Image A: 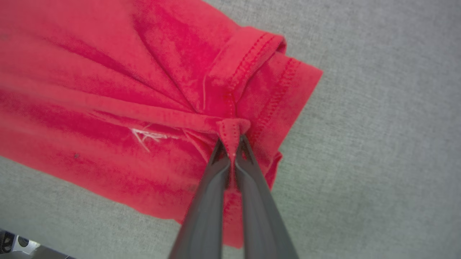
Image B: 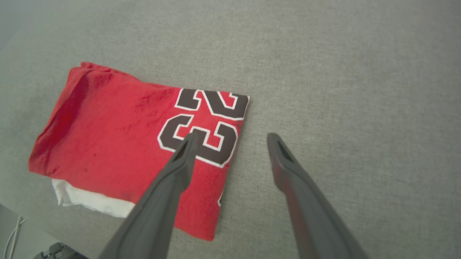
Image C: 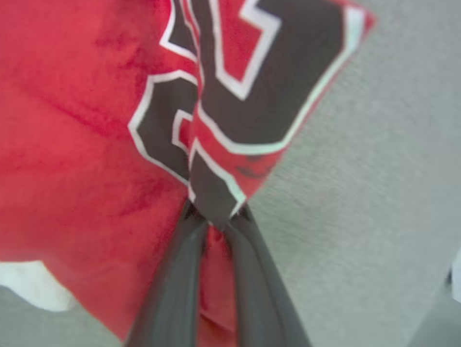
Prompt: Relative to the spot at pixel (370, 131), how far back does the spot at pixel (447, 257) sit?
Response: ~0.064m

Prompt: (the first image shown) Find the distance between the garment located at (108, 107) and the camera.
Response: ~0.099m

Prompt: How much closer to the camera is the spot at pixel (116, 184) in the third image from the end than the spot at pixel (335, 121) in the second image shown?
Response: 0.073m

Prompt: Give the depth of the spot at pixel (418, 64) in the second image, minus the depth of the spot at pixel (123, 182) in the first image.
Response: 0.084m

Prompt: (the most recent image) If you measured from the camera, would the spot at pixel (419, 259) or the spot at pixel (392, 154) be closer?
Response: the spot at pixel (392, 154)

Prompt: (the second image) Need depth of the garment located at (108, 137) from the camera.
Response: ~0.190m

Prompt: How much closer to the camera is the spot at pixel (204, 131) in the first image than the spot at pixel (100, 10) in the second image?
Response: 0.256m

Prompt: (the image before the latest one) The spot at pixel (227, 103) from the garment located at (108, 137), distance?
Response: ~0.135m

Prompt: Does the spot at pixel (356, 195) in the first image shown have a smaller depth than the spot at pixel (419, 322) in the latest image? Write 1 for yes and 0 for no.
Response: 1

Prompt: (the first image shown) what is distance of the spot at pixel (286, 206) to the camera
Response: ~0.116m

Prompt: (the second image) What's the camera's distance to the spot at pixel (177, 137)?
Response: ~0.177m

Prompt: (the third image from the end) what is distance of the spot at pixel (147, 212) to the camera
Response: ~0.113m

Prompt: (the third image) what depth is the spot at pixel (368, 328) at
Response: ~0.202m

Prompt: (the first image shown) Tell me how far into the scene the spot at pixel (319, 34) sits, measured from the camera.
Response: ~0.111m

